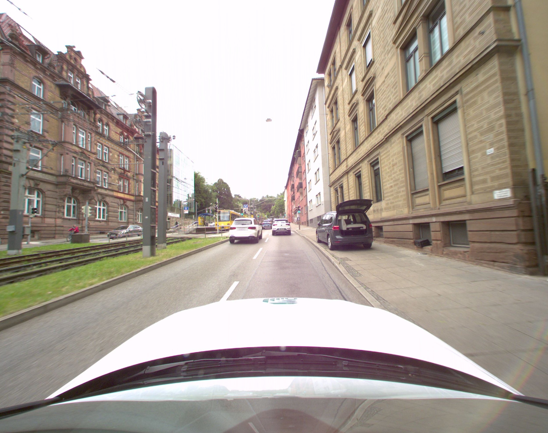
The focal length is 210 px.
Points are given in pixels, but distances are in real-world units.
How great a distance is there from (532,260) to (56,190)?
3460cm

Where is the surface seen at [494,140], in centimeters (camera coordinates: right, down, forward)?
(518, -175, 490)

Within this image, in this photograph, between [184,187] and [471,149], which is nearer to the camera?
[471,149]

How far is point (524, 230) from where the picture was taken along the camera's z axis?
445cm

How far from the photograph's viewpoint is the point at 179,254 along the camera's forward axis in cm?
871

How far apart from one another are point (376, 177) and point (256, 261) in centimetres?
803

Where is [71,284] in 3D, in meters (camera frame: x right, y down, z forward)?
(-4.49, 1.48, 4.77)

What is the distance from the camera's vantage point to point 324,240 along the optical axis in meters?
10.2

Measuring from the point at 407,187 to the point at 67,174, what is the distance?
31851 mm

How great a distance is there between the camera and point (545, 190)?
454cm

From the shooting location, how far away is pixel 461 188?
5929 millimetres

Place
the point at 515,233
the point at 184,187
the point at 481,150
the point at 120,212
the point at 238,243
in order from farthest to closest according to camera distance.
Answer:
the point at 184,187 → the point at 120,212 → the point at 238,243 → the point at 481,150 → the point at 515,233

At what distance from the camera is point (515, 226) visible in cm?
450

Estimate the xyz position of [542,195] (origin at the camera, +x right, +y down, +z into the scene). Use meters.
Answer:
(5.64, -0.43, 4.36)

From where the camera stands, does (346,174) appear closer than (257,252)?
No

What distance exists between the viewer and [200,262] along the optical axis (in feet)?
25.7

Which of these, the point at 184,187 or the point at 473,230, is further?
the point at 184,187

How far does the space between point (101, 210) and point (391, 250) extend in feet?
117

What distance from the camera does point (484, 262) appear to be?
5.17m

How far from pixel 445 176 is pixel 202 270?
8196 millimetres

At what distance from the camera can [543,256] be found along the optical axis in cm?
423

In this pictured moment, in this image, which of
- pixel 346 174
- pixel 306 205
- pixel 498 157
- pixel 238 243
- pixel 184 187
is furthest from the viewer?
pixel 184 187

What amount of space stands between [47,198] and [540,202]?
112 ft
